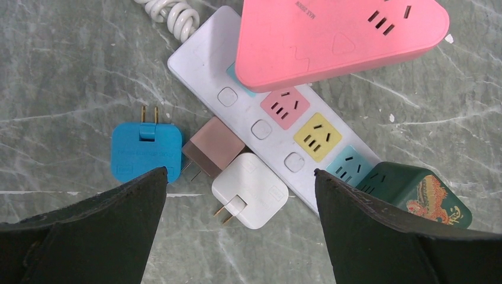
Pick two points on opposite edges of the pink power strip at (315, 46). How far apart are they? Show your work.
Actual size ≈ 12.3 cm
Opposite edges: (238, 46), (434, 46)
Size in pixels = 434 - 238 = 196 px
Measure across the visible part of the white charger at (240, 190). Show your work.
Actual size ≈ 6.4 cm
Opposite edges: (222, 172), (269, 219)
Size in pixels = √((269 - 222)² + (219 - 172)²) = 66 px
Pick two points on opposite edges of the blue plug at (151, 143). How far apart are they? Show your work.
Actual size ≈ 6.5 cm
Opposite edges: (111, 143), (182, 144)
Size in pixels = √((182 - 111)² + (144 - 143)²) = 71 px
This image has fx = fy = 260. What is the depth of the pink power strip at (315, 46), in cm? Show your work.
Distance = focal length · actual size / size in pixels = 260 · 12.3 / 196 = 16.3 cm
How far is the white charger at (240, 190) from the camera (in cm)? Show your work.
Distance = focal length · actual size / size in pixels = 260 · 6.4 / 66 = 25.2 cm
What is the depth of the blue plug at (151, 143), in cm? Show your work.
Distance = focal length · actual size / size in pixels = 260 · 6.5 / 71 = 23.8 cm
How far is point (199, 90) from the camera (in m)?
0.225
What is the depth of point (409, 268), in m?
0.061
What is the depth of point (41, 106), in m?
0.246
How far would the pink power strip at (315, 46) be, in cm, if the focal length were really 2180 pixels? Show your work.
Distance = focal length · actual size / size in pixels = 2180 · 12.3 / 196 = 136.8 cm
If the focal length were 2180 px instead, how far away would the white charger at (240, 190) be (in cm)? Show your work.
Distance = focal length · actual size / size in pixels = 2180 · 6.4 / 66 = 211.4 cm
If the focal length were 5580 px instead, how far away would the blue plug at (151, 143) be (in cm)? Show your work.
Distance = focal length · actual size / size in pixels = 5580 · 6.5 / 71 = 510.8 cm
